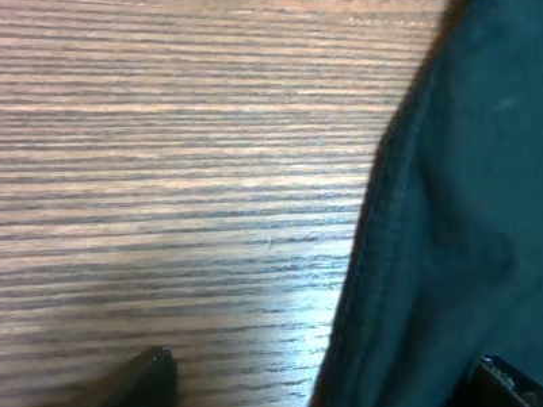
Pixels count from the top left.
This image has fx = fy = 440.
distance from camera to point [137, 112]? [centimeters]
12.9

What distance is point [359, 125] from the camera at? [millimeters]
134

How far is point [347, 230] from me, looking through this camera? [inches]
4.8

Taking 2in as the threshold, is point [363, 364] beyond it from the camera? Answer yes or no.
Yes.

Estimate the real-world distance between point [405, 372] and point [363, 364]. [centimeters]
1.0

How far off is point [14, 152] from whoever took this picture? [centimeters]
12.2

